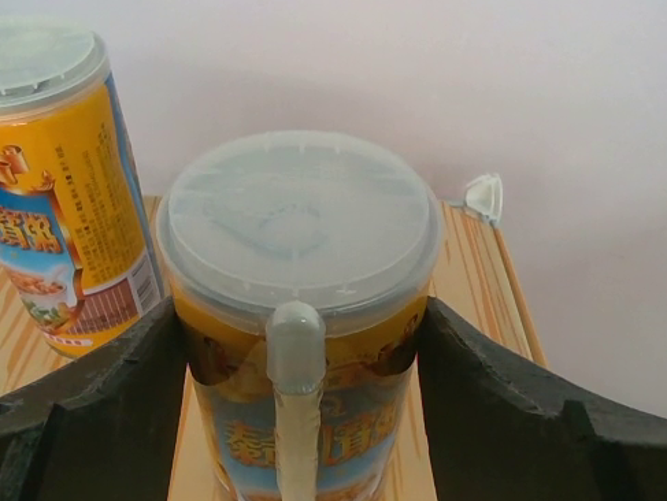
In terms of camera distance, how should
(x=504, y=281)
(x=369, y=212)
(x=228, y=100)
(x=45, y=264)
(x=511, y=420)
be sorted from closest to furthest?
(x=511, y=420) < (x=369, y=212) < (x=45, y=264) < (x=504, y=281) < (x=228, y=100)

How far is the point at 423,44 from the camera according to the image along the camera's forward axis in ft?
1.271

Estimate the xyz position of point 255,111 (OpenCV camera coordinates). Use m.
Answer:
(-0.070, -0.124, 0.473)

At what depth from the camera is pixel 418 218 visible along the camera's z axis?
4.68 inches

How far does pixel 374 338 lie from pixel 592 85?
333mm

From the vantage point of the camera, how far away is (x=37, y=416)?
0.068 metres

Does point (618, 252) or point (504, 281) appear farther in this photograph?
point (618, 252)

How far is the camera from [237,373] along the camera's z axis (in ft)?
0.376

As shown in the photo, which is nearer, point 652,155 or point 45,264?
point 45,264

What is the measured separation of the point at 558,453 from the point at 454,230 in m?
0.262

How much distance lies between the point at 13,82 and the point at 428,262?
14.3 centimetres

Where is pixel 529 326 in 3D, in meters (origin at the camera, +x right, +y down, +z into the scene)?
(0.097, 0.038, 0.269)

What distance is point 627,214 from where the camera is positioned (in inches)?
16.52

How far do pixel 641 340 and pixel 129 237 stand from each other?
46.0cm

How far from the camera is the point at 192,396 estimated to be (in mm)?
239

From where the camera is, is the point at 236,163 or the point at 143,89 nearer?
the point at 236,163

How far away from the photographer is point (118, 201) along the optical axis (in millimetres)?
211

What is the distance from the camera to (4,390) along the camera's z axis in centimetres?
23.7

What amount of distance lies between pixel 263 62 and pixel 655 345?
1.399 feet

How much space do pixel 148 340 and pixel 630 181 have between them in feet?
1.305

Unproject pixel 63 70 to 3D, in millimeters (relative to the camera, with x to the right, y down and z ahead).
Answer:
(-89, -60, 172)

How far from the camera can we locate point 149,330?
0.370 ft

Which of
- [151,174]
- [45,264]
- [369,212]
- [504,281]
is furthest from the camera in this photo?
[151,174]
